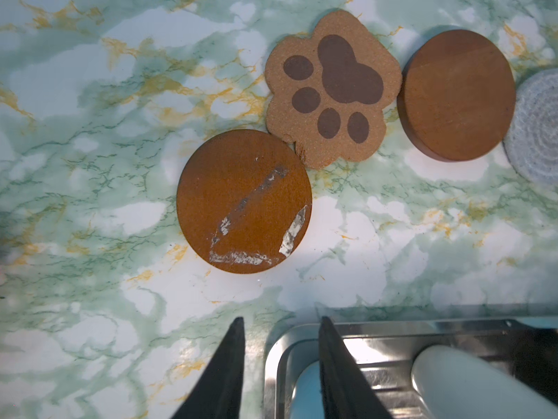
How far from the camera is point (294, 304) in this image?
220mm

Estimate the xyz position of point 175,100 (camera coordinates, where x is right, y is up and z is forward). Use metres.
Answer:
(-0.085, 0.086, 0.190)

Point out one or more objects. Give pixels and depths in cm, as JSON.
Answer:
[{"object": "scuffed brown disc", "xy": [244, 201], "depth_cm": 19.4}]

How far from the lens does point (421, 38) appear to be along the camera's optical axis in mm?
211

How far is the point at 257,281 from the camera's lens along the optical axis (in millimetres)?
216

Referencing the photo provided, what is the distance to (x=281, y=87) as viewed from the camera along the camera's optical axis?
19.5 centimetres

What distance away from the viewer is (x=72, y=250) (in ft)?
0.64

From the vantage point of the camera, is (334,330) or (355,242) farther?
(355,242)

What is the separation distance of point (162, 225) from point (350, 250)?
0.558ft

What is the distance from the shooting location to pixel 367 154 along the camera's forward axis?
208 millimetres

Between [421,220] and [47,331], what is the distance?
0.34 metres

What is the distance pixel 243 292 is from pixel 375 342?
130 millimetres

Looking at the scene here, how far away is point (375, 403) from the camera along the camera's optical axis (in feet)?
0.20

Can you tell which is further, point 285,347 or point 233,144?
point 285,347

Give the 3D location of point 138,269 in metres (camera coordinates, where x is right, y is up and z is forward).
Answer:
(-0.121, -0.047, 0.204)

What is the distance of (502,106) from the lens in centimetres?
21.2

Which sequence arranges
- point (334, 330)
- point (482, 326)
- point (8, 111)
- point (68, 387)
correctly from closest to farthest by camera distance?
point (334, 330)
point (8, 111)
point (68, 387)
point (482, 326)

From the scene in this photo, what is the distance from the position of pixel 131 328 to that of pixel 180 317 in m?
0.04
